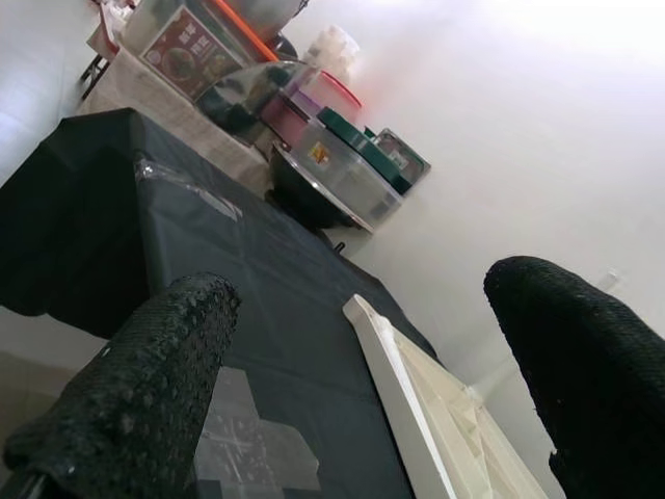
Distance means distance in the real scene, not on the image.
The distance from the spot at pixel (627,442) to the spot at pixel (159,51) is 1335 millimeters.
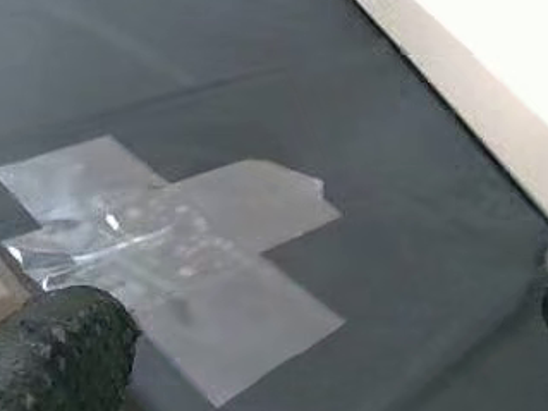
The distance from the spot at pixel (267,210) to the spot at pixel (416,220) is 63 millimeters.
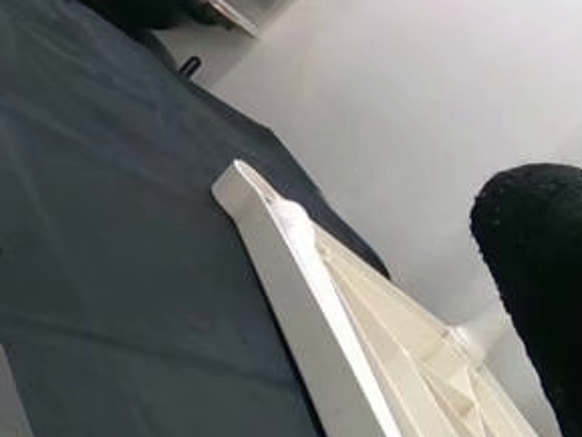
The distance from the spot at pixel (75,339) to the spot at pixel (61,49) is 401 millimeters.
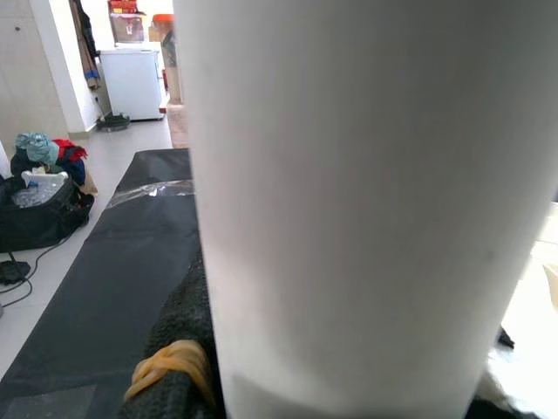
The distance from the spot at pixel (142,375) to the spot at pixel (116,380) is 279 millimeters.
